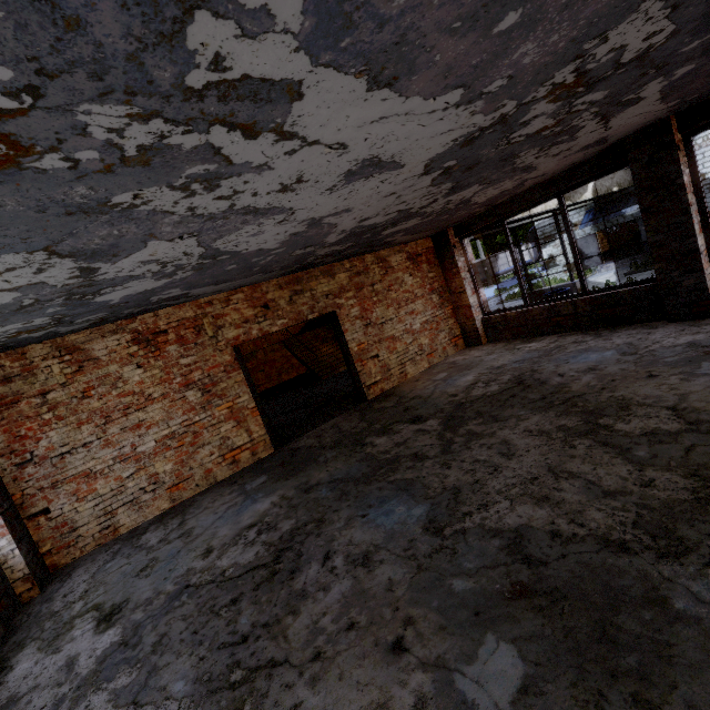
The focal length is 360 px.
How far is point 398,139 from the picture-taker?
8.99 ft

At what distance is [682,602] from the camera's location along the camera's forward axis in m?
1.94

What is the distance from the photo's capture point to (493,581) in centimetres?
247

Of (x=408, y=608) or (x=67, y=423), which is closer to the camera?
(x=408, y=608)

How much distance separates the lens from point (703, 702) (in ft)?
5.04

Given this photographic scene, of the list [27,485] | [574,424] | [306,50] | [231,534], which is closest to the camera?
[306,50]

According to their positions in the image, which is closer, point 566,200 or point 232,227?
point 232,227

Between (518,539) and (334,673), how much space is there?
160 cm

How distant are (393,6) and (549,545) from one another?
330 centimetres

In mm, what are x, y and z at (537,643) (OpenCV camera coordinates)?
(1024, 1621, 1991)

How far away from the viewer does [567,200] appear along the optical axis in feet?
55.6

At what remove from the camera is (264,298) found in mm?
7109

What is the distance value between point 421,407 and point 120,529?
17.4 ft

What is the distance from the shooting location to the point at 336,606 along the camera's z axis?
2742 millimetres

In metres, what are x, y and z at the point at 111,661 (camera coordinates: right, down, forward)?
(-2.06, 2.60, 3.01)

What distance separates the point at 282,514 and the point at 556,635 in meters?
3.21

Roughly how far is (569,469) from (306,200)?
3548mm

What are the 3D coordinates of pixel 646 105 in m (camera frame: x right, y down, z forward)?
(3.56, -3.04, 4.34)

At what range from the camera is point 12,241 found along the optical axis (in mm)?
2201

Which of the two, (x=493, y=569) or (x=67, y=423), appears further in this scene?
(x=67, y=423)

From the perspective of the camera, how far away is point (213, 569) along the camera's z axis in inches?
149

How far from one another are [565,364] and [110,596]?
7116mm

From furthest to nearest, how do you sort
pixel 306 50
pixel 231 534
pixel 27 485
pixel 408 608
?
pixel 27 485
pixel 231 534
pixel 408 608
pixel 306 50
